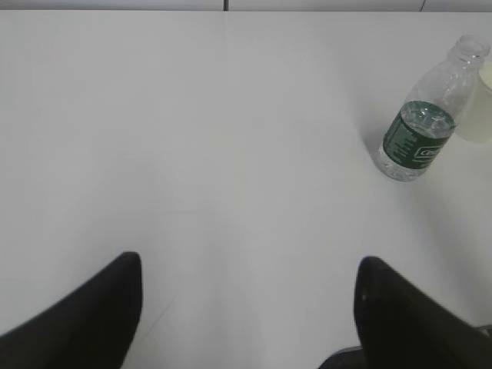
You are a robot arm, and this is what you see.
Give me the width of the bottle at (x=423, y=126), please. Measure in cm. Around 5.6 cm.
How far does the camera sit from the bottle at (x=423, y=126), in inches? Around 15.6 in.
